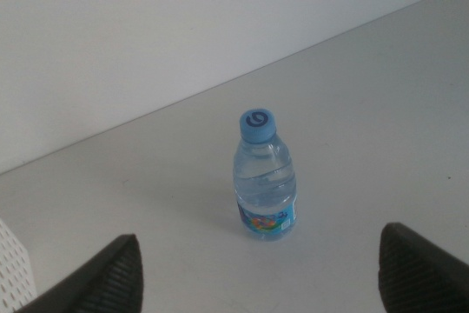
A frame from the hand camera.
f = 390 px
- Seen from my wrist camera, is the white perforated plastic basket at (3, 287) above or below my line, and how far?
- 0.169 m down
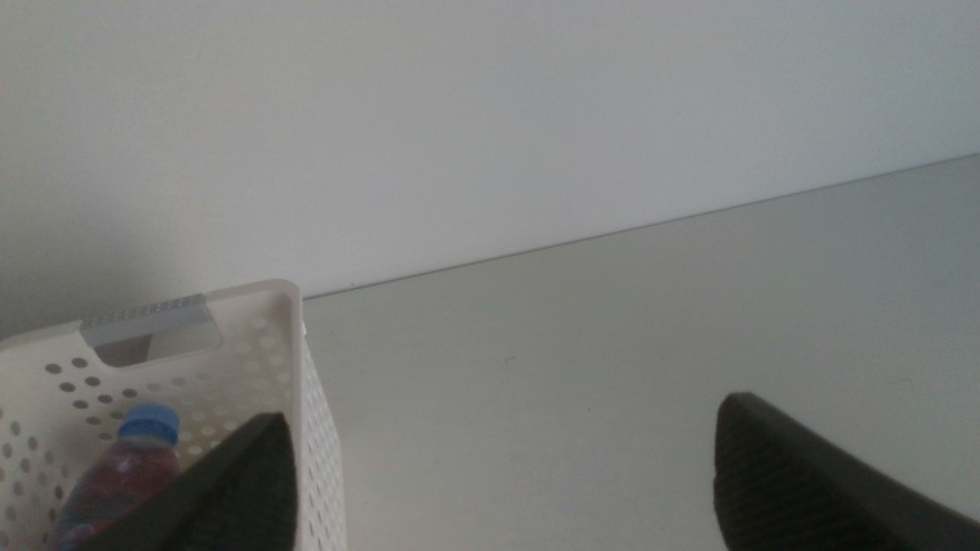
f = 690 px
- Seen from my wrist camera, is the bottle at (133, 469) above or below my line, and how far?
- 0.162 m down
